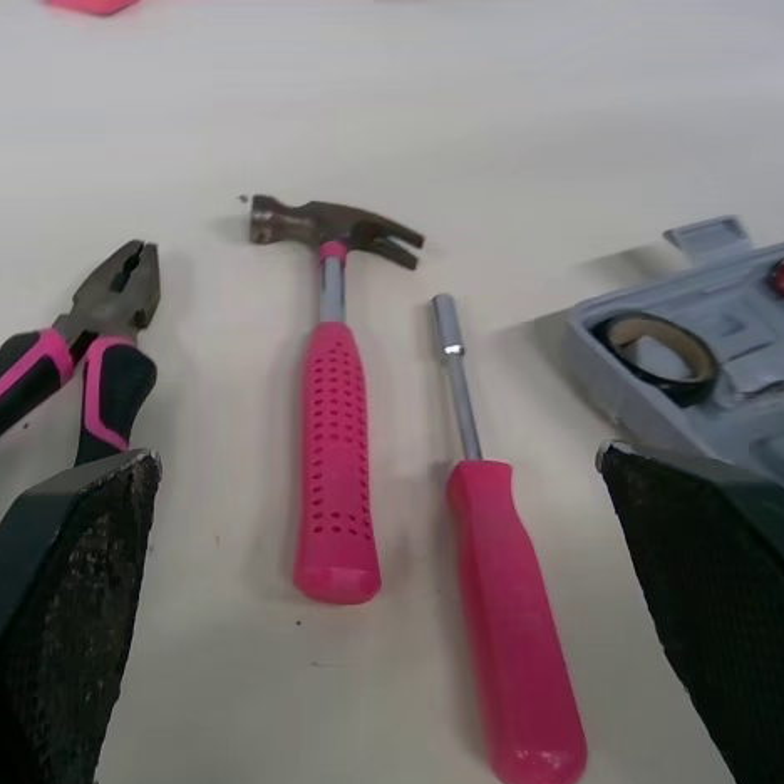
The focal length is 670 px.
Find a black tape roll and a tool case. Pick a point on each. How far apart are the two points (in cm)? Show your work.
Black tape roll: at (627, 327), depth ≈ 24.6 cm
Tool case: at (776, 417), depth ≈ 22.9 cm
Difference in the image plane ≈ 5.6 cm
Depth difference = 24.6 - 22.9 = 1.7 cm
Total distance = √(difference in the image plane² + depth difference²) = √(5.6² + 1.7²) = 5.9 cm
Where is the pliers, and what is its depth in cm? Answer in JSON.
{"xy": [116, 300], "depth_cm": 22.1}
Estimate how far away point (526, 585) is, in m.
0.17
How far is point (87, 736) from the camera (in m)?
0.07
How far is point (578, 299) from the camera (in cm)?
27.3
